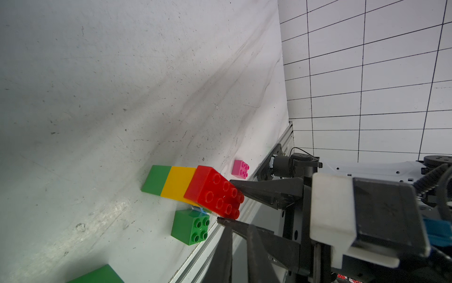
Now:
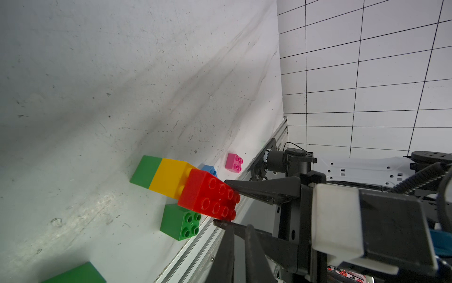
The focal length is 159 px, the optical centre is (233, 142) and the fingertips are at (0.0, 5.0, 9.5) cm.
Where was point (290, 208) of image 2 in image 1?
[293, 212]
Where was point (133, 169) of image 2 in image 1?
[145, 177]
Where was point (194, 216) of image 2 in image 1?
[203, 221]
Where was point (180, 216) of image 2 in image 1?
[190, 222]
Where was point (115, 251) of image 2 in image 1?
[131, 254]
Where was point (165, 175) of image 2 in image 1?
[175, 181]
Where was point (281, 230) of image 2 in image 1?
[286, 235]
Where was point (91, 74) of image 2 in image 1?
[110, 93]
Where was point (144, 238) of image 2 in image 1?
[156, 242]
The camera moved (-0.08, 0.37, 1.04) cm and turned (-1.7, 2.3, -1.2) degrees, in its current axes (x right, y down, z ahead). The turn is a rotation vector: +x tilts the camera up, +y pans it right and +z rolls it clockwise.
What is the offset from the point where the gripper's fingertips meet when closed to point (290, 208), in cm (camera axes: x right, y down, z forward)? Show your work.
In image 1: (293, 212)
Lens distortion: small
Corrected for the turn = (293, 212) rotated by (1.7, -2.3, 1.2) degrees = (284, 207)
Shift in x = 284 - 290 = -6 px, too small to triangulate
Depth by eye: about 18.4 cm
Right of the camera: about 6.5 cm
Down from the camera: about 7.2 cm
From the fingertips = (right, down, depth) - fingertips = (6.5, 7.2, 18.4) - (0.0, 5.0, 9.5) = (6.5, 2.2, 8.9) cm
Between the fingers? no
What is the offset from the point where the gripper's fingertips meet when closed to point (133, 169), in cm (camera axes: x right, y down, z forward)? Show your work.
In image 1: (145, 177)
Lens distortion: small
Corrected for the turn = (145, 177) rotated by (1.7, -2.3, 1.2) degrees = (136, 171)
Shift in x = 136 - 133 = 3 px, too small to triangulate
Depth by eye: about 17.9 cm
Right of the camera: about -11.4 cm
Down from the camera: about 2.8 cm
From the fingertips = (right, down, depth) - fingertips = (-11.4, 2.8, 17.9) - (0.0, 5.0, 9.5) = (-11.4, -2.2, 8.4) cm
Between the fingers? no
